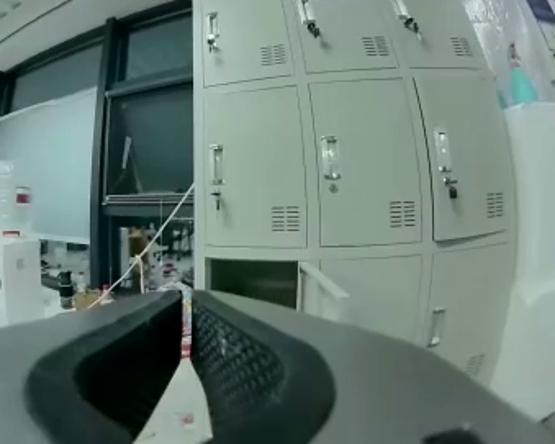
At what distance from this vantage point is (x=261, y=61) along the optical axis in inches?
23.91

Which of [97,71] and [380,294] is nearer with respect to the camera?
[380,294]

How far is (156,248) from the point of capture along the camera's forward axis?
1590 millimetres

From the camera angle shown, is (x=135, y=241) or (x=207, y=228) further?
(x=135, y=241)

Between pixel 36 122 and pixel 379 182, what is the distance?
8.162 feet

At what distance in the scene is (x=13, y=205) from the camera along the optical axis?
0.872 meters

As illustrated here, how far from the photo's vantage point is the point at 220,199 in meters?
0.634

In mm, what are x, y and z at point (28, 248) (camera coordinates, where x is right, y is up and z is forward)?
(-1381, -242, 970)

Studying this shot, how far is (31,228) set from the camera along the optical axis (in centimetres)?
102.3

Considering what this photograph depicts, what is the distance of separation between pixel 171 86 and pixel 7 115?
1.994m

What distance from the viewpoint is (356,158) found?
627 mm

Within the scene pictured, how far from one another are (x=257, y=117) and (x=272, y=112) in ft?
0.134

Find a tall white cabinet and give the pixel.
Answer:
(550, 235)

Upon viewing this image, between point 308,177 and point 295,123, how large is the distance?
5.58 inches

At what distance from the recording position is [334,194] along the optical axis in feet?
2.077

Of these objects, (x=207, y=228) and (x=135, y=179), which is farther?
(x=135, y=179)

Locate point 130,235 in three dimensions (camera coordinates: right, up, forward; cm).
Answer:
(-97.5, -12.6, 149.0)

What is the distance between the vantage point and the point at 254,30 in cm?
59.9
